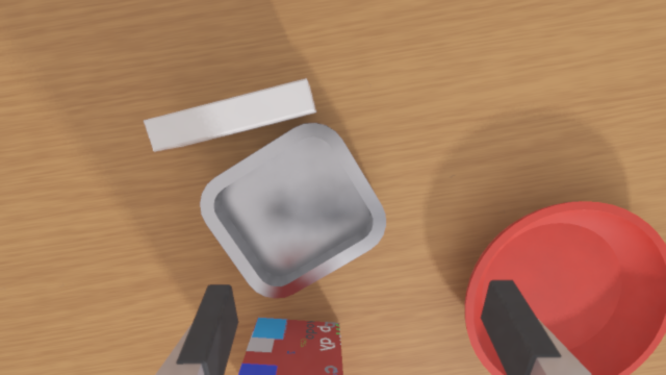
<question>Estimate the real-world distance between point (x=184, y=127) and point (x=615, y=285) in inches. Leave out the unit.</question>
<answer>10</answer>
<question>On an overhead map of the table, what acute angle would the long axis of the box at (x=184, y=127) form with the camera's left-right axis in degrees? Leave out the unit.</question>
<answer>14</answer>
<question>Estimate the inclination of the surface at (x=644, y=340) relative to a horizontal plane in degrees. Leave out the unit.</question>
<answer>70</answer>
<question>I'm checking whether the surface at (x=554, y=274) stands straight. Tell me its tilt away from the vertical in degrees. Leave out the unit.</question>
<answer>90</answer>
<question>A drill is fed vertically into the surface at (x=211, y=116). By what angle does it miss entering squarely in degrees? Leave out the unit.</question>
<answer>0</answer>
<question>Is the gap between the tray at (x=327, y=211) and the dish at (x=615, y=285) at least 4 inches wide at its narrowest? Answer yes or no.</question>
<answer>No.</answer>
